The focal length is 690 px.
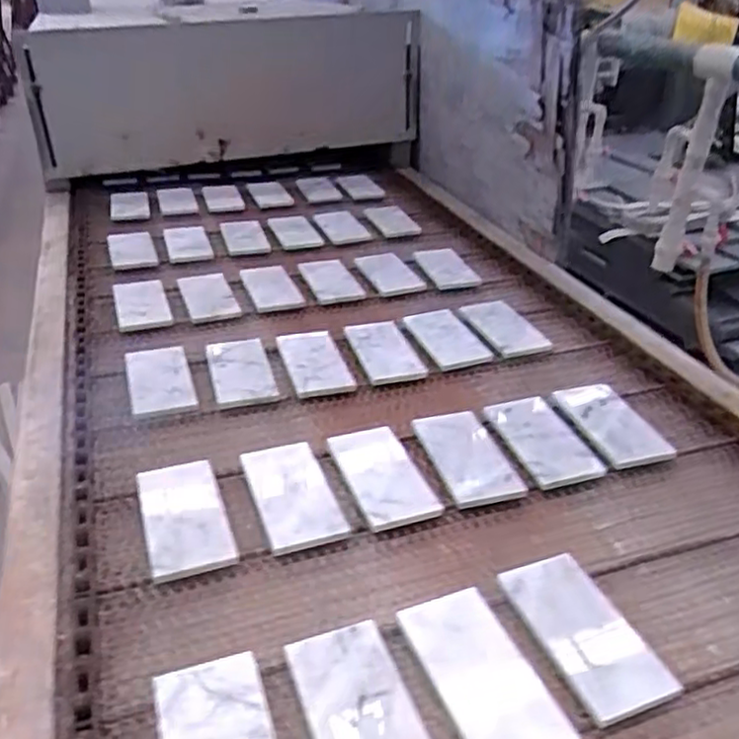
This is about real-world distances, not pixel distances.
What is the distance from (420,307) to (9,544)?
0.80 metres

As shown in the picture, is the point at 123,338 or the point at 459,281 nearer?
the point at 123,338

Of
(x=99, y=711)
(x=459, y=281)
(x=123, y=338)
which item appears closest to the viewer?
(x=99, y=711)

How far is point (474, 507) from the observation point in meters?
0.78

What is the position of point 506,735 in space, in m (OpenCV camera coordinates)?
(0.103, 0.277, 0.525)

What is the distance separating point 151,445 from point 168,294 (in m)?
0.45

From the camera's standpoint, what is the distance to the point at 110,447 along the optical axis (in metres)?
0.88

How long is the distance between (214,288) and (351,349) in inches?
12.59

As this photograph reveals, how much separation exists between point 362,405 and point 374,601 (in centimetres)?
35.6

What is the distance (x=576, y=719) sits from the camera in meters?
0.56

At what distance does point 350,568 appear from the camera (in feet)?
2.30

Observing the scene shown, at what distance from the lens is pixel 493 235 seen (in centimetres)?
164.4

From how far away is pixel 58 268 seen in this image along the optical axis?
1.33 metres

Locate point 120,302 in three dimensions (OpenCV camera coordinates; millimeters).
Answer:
(-423, -113, 1178)

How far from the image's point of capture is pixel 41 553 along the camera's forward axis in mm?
691

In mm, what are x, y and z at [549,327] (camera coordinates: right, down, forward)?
(312, -73, 1203)

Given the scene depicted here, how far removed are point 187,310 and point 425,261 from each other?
50.8 cm

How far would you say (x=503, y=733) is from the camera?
52.6 cm

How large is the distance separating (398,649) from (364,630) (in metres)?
0.04

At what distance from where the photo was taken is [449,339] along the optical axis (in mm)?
1115

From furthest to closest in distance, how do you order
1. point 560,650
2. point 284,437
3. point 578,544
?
1. point 284,437
2. point 578,544
3. point 560,650

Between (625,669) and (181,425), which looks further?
(181,425)

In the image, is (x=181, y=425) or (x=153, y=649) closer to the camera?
(x=153, y=649)
